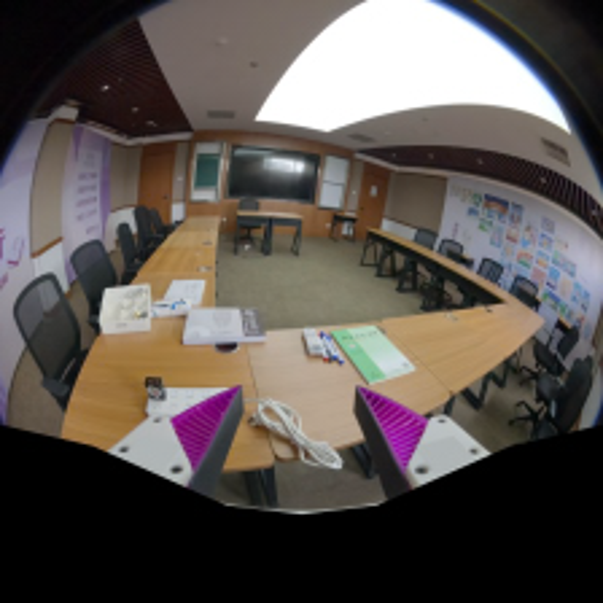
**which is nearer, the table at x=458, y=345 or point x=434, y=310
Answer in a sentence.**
Comparing the table at x=458, y=345 and point x=434, y=310, the smaller distance from the camera belongs to the table at x=458, y=345.

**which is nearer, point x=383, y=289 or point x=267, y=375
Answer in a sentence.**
Comparing point x=383, y=289 and point x=267, y=375, the smaller distance from the camera belongs to point x=267, y=375.

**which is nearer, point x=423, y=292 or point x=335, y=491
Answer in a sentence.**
Comparing point x=423, y=292 and point x=335, y=491, the smaller distance from the camera belongs to point x=335, y=491.

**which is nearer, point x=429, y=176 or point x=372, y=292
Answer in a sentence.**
Comparing point x=429, y=176 and point x=372, y=292, the smaller distance from the camera belongs to point x=372, y=292.

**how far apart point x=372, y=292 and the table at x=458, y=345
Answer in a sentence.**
The straight-line distance between point x=372, y=292 and the table at x=458, y=345 is 2.47 m.

